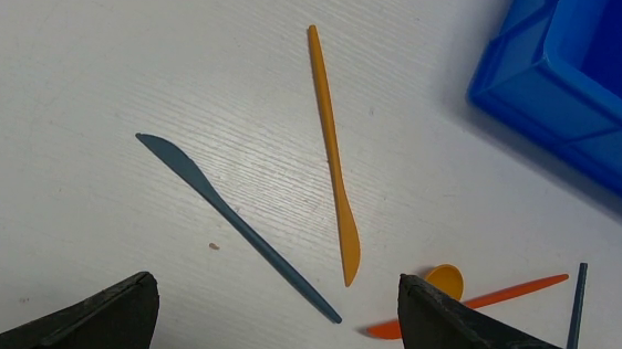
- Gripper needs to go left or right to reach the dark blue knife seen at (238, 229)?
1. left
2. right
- 1
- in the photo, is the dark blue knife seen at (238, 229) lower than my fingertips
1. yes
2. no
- 2
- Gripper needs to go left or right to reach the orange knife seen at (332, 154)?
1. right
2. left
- 1
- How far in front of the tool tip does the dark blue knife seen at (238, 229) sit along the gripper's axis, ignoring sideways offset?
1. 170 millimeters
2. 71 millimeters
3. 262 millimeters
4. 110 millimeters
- 4
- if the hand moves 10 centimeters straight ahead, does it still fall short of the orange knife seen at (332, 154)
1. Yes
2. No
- 1
